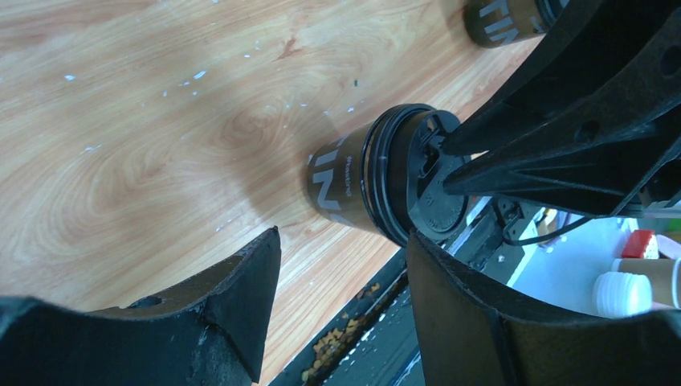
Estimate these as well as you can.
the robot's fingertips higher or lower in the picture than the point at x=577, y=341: higher
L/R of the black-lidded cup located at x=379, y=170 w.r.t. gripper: right
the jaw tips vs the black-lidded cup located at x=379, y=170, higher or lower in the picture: lower
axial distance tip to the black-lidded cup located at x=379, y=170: 49 millimetres
